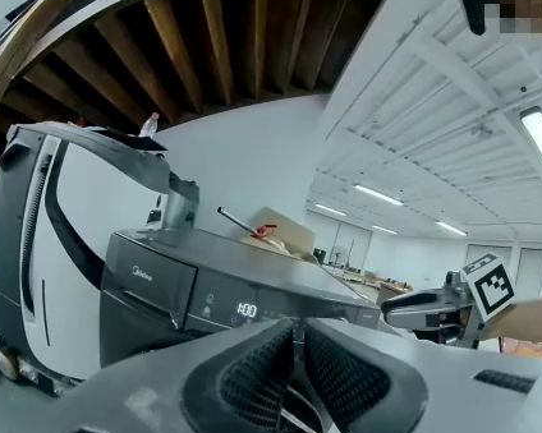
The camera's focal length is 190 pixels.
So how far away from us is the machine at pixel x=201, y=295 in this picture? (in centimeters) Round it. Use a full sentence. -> The machine at pixel x=201, y=295 sits 32 cm from the camera.
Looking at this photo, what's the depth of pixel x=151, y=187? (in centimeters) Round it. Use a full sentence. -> Seen from the camera, pixel x=151, y=187 lies at a depth of 66 cm.
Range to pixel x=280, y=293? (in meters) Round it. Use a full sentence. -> Pixel x=280, y=293 has a depth from the camera of 0.33 m.
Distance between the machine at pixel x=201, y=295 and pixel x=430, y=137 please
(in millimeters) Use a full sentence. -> From the machine at pixel x=201, y=295 to pixel x=430, y=137 it is 2846 mm.
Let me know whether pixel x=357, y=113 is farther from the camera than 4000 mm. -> No
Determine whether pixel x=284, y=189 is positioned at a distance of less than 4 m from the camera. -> Yes
